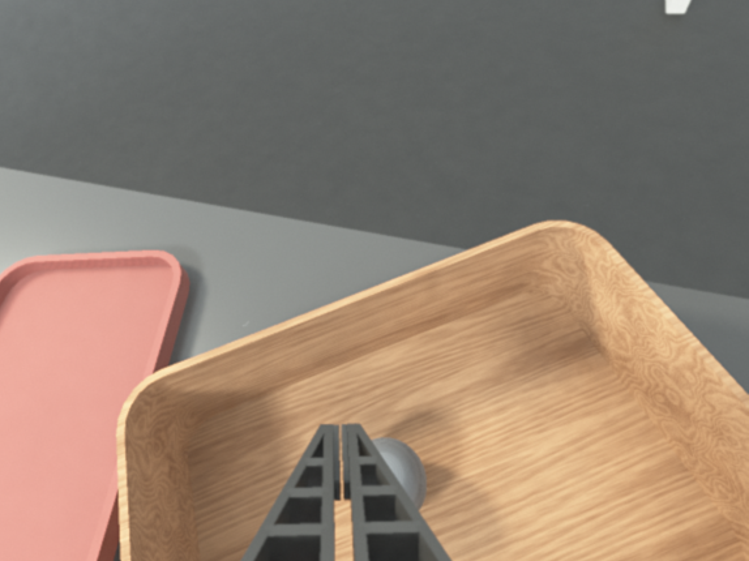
Is the bin seen at 491,403 to the gripper's left or to its right? Reply in plain English.
=> Looks like right.
What lateral and vertical jog brings the TCP onto the line toward pixel 388,255? Roughly is fine. Reply in plain English.
=> Move 4 centimeters to the right and 1 centimeter up.
how far left or right do the fingers have to go to be in line with the tray seen at 41,412
Roughly is fine. Reply in plain English.
=> I'd say 20 centimeters to the left.
